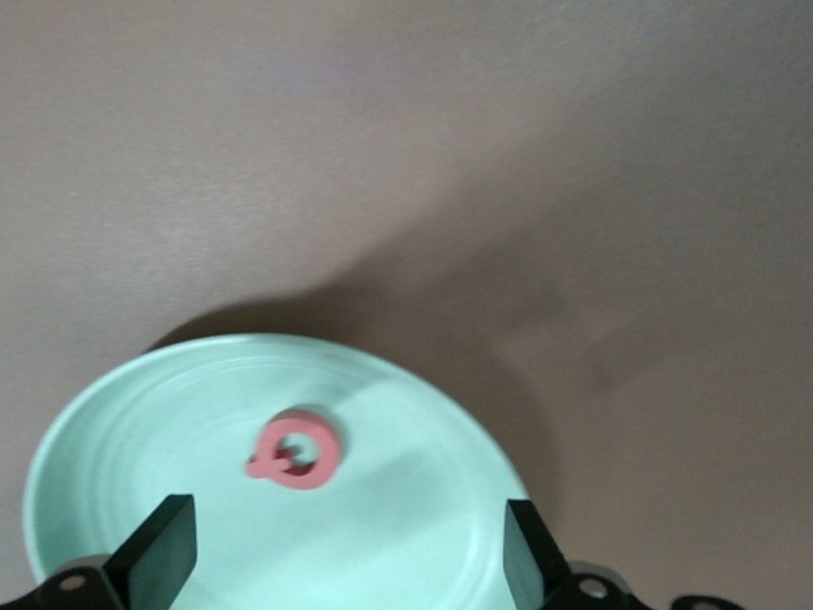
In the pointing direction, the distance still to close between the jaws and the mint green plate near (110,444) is 4.5 cm.
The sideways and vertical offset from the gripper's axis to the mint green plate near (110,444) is 9.9 cm left and 1.2 cm up.
